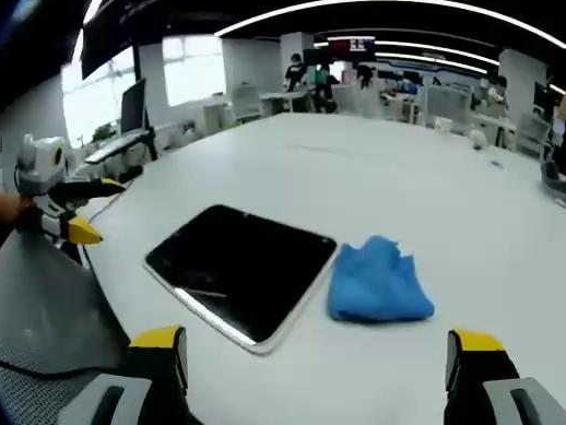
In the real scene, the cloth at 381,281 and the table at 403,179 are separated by 30.7 cm, point to point.
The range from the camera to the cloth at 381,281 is 18.5 cm.
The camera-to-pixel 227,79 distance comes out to 535.0 cm.
